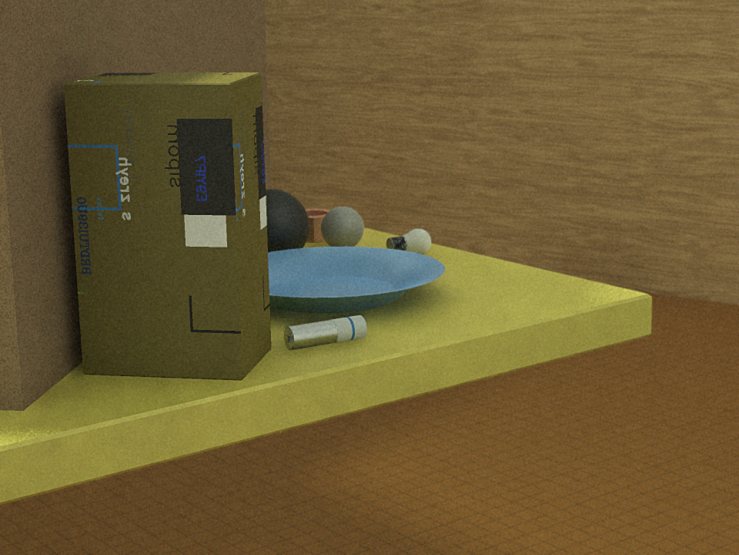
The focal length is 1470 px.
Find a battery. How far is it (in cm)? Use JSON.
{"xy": [325, 332], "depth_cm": 88.0}
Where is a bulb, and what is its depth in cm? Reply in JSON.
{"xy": [411, 242], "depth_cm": 112.0}
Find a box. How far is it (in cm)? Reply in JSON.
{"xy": [169, 223], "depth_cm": 80.5}
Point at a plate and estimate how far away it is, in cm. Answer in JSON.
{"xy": [345, 277], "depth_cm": 104.3}
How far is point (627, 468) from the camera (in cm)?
315.6
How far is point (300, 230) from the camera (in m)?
1.089
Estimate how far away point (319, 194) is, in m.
5.412
